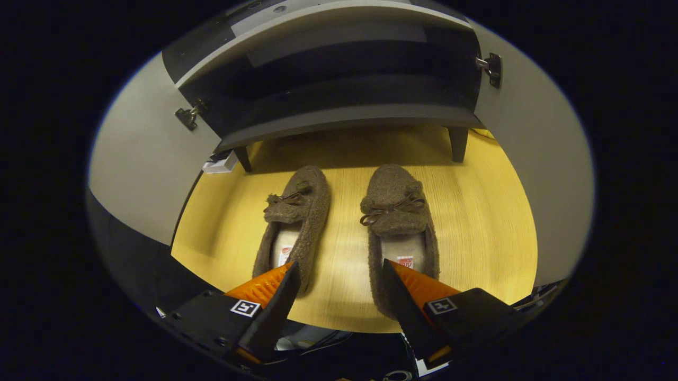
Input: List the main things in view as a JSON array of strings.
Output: ["two brown shoes", "dark shelf with short legs", "two open grey doors", "metal hinges", "orange and black gripper fingers", "light wood-look surface"]
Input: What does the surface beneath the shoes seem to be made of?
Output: It seems to be made of light wood or a wood-look laminate.
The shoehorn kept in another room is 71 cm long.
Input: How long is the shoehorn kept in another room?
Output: The shoehorn is 71 cm long.
Input: How far is the point at (x=443, y=207) from where the picture was taken?
Output: 22.9 cm
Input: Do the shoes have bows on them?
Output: Yes, each shoe has a small bow on its front.
Input: Find the distance between the cabinet at (x=339, y=105) and the camera.
Output: 23.2 cm
Input: What is the distance between the camera and the point at (x=376, y=155)?
Output: 31.7 cm
Input: What's the distance between the point at (x=376, y=155) and the cabinet at (x=339, y=105)?
Output: 13.3 cm
